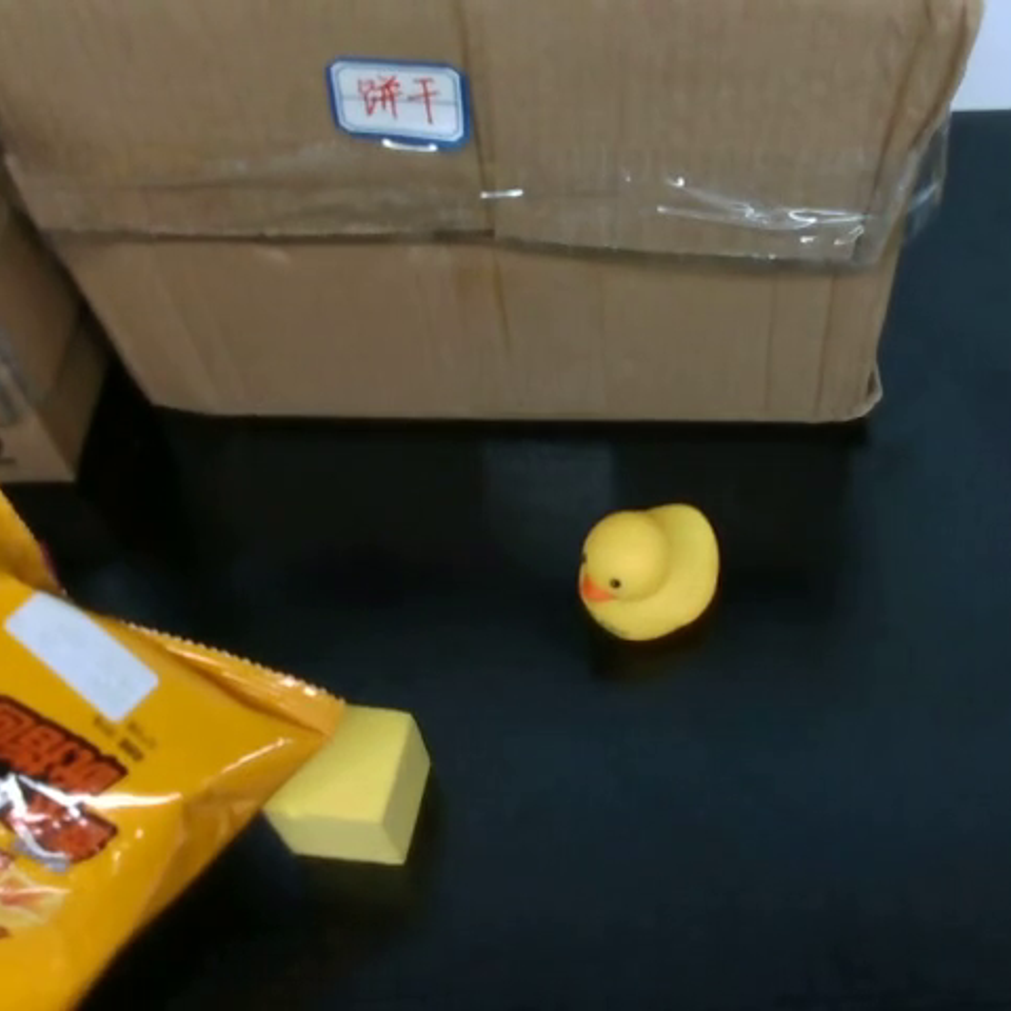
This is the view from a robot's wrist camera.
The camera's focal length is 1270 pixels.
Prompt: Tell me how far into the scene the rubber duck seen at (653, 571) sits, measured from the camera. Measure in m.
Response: approx. 0.42 meters

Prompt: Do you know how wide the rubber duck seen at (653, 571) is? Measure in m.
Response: approx. 0.05 meters

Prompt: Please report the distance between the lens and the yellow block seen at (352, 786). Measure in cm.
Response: approx. 37 centimeters

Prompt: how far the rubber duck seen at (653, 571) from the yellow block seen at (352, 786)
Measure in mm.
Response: approx. 116 millimeters

